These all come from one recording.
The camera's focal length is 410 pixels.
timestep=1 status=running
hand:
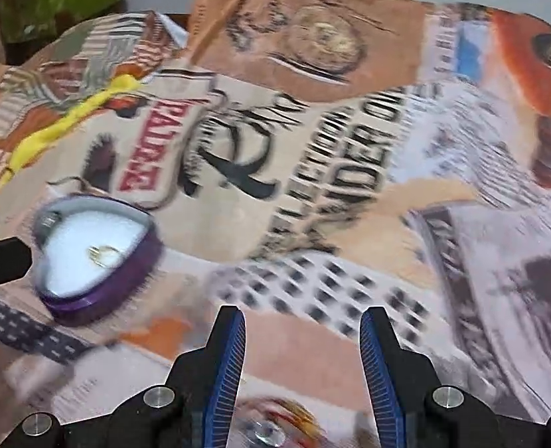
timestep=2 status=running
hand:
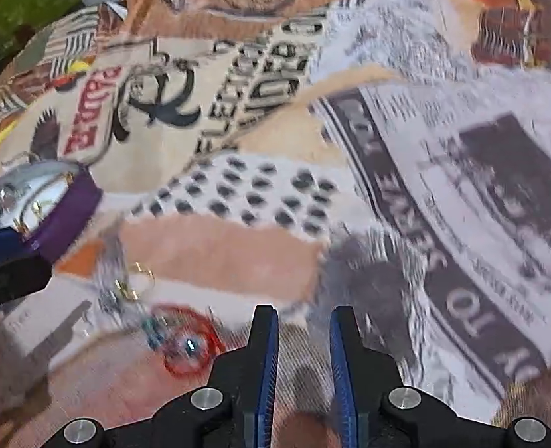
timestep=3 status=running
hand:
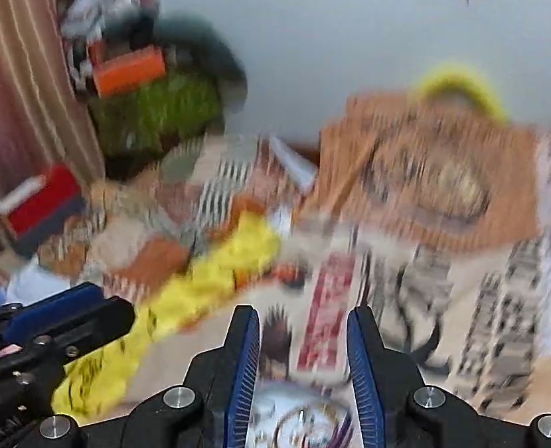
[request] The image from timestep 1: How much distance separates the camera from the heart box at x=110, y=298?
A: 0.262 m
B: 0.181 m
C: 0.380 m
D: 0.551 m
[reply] A
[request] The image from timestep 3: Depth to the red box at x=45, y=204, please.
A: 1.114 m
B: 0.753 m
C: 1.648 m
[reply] A
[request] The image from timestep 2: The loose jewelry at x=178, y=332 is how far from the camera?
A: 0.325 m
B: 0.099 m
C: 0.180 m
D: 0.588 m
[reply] C
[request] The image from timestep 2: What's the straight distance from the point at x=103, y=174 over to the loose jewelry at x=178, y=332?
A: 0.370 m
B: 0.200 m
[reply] B
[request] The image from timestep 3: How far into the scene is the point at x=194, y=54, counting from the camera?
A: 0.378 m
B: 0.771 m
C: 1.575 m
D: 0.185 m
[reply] C
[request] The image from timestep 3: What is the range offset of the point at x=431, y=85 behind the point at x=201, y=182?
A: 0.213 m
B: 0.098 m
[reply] A
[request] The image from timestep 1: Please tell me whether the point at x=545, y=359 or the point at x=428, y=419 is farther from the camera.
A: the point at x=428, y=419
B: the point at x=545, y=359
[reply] B
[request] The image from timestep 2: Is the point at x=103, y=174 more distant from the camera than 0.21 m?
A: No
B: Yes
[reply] B
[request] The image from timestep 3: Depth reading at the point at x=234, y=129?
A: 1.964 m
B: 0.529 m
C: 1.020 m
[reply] A
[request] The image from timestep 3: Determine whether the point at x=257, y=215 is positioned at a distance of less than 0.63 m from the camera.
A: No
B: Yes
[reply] A
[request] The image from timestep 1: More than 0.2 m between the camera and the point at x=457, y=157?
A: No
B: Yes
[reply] B
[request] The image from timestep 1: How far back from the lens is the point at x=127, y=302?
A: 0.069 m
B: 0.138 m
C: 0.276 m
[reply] C
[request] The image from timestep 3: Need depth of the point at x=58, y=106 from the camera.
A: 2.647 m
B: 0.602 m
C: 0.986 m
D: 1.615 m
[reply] D
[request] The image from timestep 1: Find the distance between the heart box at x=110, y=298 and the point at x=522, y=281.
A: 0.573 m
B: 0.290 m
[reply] B
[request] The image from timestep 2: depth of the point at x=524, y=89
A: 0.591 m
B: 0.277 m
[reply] B
